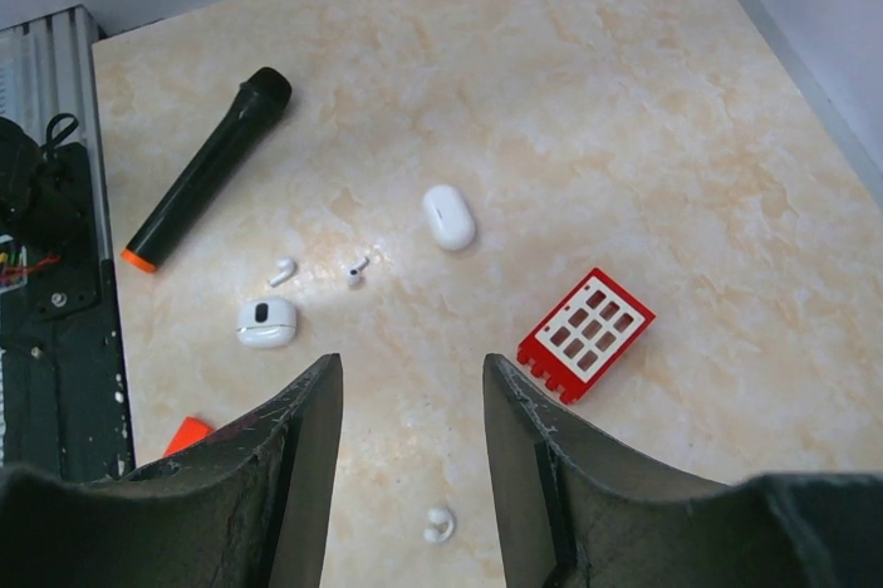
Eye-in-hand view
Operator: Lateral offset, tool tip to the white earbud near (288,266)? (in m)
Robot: Looks like 0.128 meters left.
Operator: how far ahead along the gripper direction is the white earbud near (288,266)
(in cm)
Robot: 27.2 centimeters forward.
